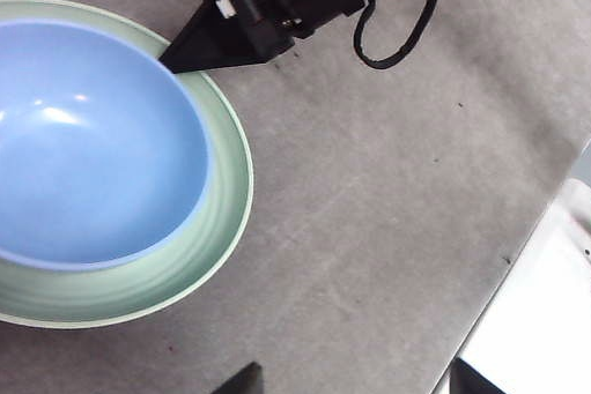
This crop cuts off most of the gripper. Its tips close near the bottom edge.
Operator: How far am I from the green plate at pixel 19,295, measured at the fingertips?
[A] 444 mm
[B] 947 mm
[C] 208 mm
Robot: C
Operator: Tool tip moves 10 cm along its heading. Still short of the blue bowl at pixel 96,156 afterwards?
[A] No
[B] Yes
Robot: B
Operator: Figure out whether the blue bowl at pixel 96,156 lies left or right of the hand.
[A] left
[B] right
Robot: A
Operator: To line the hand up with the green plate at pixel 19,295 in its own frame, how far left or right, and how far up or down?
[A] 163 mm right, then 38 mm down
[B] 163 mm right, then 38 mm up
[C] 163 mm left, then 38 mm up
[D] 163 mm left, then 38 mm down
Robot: D
